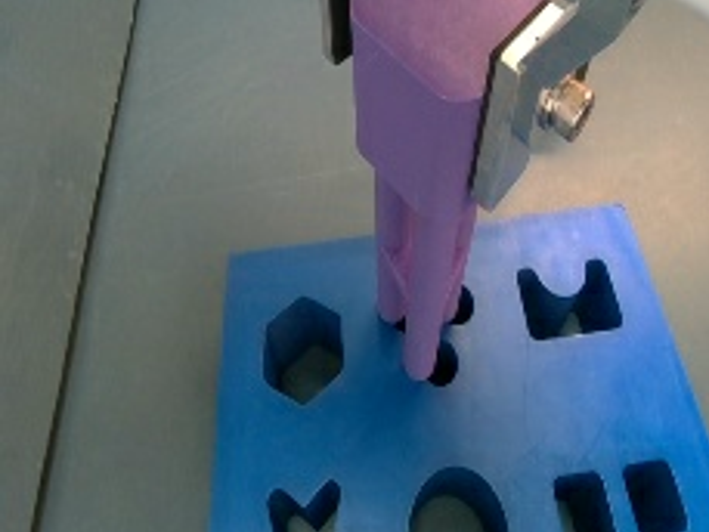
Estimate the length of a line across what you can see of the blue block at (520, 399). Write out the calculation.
Actual span ≈ 22.7 cm
Edge pixels: (221, 399), (691, 399)
Span in pixels = 691 − 221 = 470 px
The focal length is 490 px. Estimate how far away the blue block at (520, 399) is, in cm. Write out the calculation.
Distance = focal length × actual span / span in pixels = 490 × 22.7 / 470 = 23.7 cm
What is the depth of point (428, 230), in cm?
17.3
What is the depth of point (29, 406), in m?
0.264
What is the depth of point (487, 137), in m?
0.137
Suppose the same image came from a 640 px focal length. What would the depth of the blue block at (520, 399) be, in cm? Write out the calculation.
Distance = focal length × actual span / span in pixels = 640 × 22.7 / 470 = 30.9 cm
